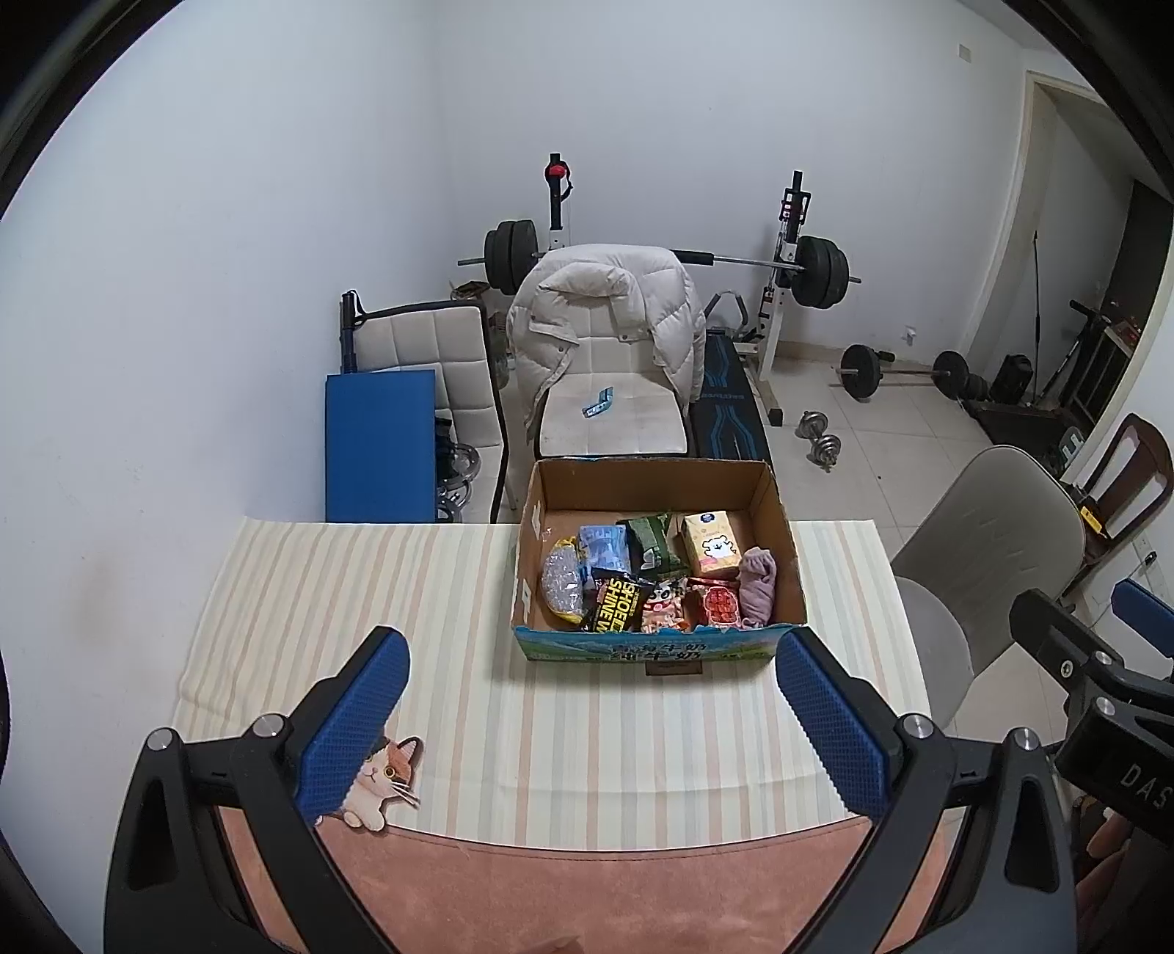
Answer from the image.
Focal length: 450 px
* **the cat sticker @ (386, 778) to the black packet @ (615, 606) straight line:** 37cm
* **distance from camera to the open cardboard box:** 48cm
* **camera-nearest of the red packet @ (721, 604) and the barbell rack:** The red packet
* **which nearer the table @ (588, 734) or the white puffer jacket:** The table
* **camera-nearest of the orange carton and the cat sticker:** The cat sticker
